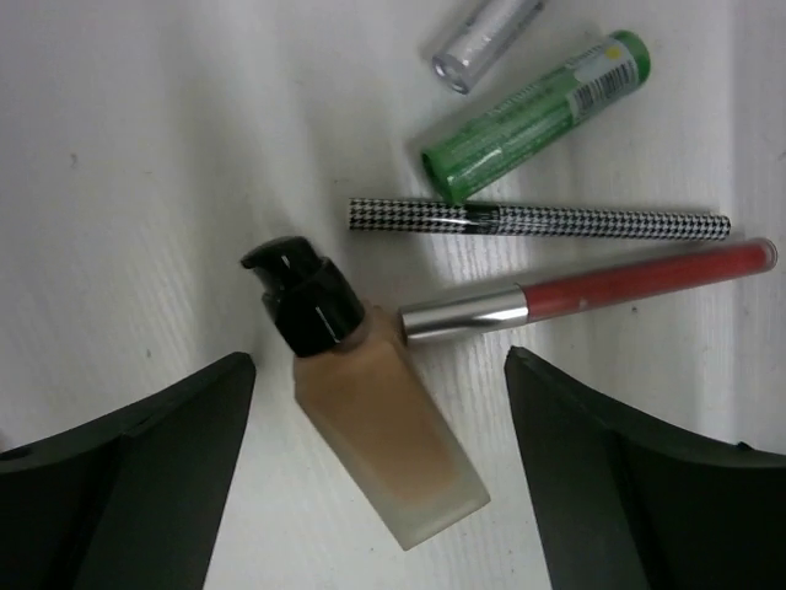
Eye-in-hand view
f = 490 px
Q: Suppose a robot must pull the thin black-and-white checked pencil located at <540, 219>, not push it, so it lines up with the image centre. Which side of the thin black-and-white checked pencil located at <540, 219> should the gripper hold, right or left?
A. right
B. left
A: B
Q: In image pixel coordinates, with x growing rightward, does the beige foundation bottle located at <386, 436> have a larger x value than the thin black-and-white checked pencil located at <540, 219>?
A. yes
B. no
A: B
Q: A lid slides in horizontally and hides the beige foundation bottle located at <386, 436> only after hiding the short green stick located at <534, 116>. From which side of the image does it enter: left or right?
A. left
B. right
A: B
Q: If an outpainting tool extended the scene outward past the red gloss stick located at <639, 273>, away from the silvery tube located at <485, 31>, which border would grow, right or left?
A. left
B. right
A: B
